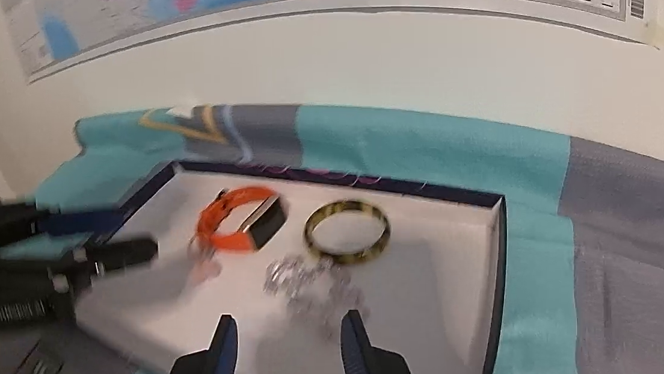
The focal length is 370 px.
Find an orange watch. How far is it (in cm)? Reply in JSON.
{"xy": [266, 220], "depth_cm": 26.7}
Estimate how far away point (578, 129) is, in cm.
22.7
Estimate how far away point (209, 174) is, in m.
0.34
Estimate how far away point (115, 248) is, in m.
0.18
